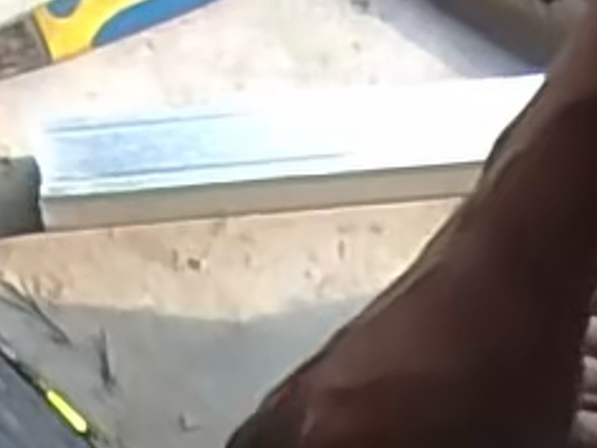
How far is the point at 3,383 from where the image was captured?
573mm

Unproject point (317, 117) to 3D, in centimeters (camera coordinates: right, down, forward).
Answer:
(0.7, -4.3, 58.5)

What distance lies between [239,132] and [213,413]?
0.113 meters

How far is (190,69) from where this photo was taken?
628mm

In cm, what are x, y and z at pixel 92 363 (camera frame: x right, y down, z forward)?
(-8.3, 5.6, 57.3)

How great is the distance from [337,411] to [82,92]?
25.1 cm

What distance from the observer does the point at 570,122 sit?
1.267 ft

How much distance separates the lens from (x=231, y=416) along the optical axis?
0.563 meters

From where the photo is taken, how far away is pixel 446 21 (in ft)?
2.133

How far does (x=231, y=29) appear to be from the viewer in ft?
2.102

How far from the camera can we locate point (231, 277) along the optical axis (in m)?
0.588

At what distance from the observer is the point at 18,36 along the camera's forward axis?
611mm

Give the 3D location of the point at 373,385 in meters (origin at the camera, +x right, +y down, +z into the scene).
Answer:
(0.021, 0.046, 0.414)

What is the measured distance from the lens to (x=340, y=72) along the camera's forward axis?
0.639 m

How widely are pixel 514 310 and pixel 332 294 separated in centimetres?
19.7
